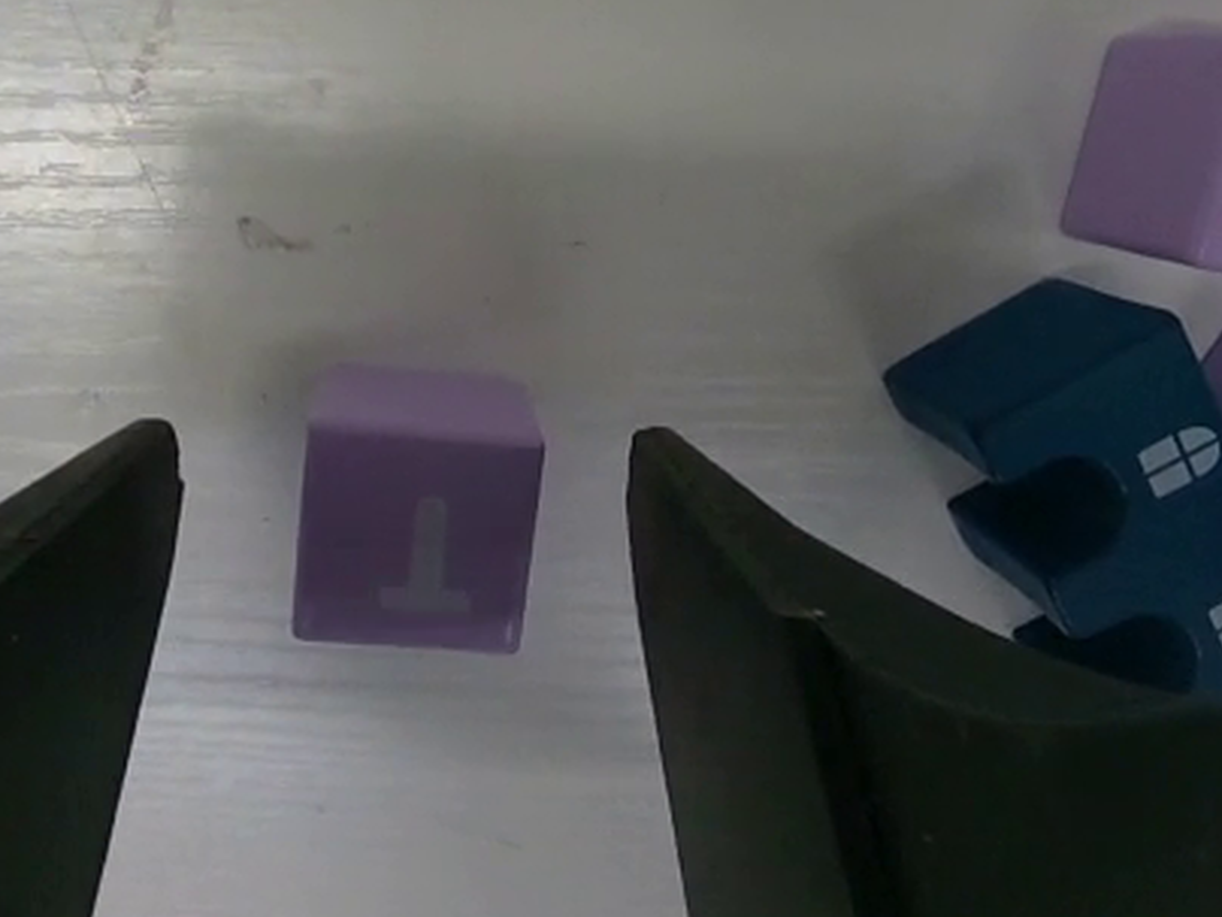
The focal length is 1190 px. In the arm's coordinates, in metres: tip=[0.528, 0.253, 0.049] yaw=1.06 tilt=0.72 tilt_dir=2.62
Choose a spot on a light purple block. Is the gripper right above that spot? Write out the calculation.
Light purple block: pixel (418, 506)
Going straight down, the gripper lands at: (397, 452)
Offset right in the picture ~ 0.003 m
Offset up in the picture ~ -0.004 m
Picture right, in the arm's axes = (cos(yaw), sin(yaw)) = (cos(1.06), sin(1.06)) = (0.489, 0.872)
Picture up, in the arm's axes = (-sin(yaw), cos(yaw)) = (-0.872, 0.489)
Move = offset right * picture right + offset up * picture up = 0.003 * (0.489, 0.872) + (-0.004) * (-0.872, 0.489) = (0.005, 0.001) m
New position = tip + move = (0.528, 0.253) + (0.005, 0.001) = (0.533, 0.254) m
Distance to move = sqrt(0.005**2 + 0.001**2) = 0.005 m
Lined up (within 0.02 m)? 0.005 < 0.02, so yes
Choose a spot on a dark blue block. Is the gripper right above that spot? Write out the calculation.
Dark blue block: pixel (1108, 485)
Going straight down, the gripper lands at: (397, 452)
Offset right in the picture ~ 0.091 m
Offset up in the picture ~ -0.005 m
Picture right, in the arm's axes = (cos(yaw), sin(yaw)) = (cos(1.06), sin(1.06)) = (0.489, 0.872)
Picture up, in the arm's axes = (-sin(yaw), cos(yaw)) = (-0.872, 0.489)
Move = offset right * picture right + offset up * picture up = 0.091 * (0.489, 0.872) + (-0.005) * (-0.872, 0.489) = (0.049, 0.077) m
New position = tip + move = (0.528, 0.253) + (0.049, 0.077) = (0.577, 0.330) m
Distance to move = sqrt(0.049**2 + 0.077**2) = 0.091 m
Lined up (within 0.02 m)? 0.091 >= 0.02, so no
